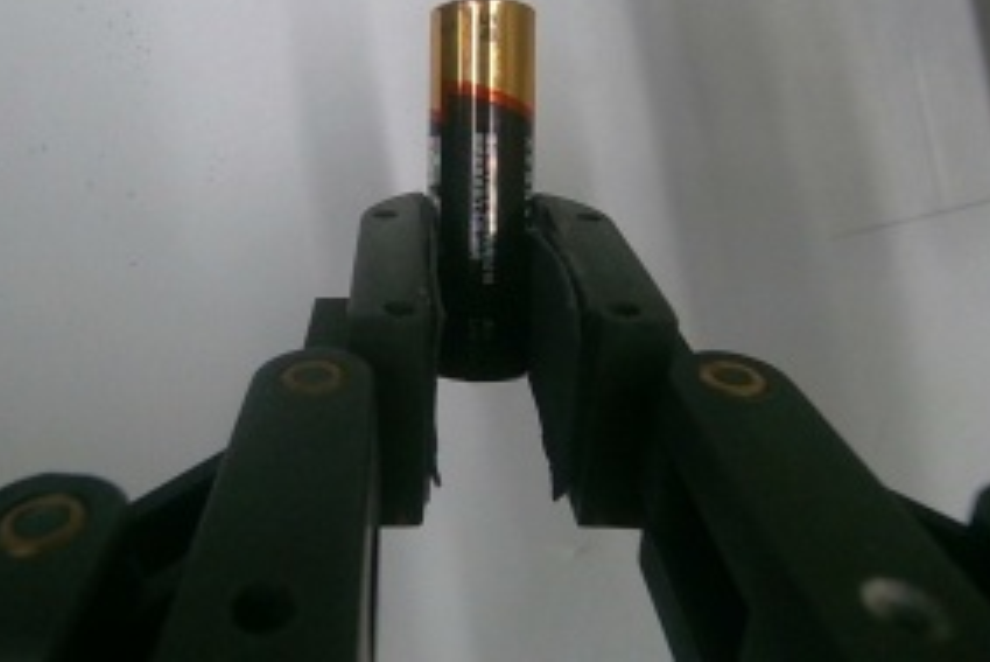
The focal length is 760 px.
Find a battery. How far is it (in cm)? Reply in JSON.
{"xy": [477, 22], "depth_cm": 9.2}
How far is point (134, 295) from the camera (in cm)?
15.1
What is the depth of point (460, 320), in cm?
9.9
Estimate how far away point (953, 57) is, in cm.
15.0
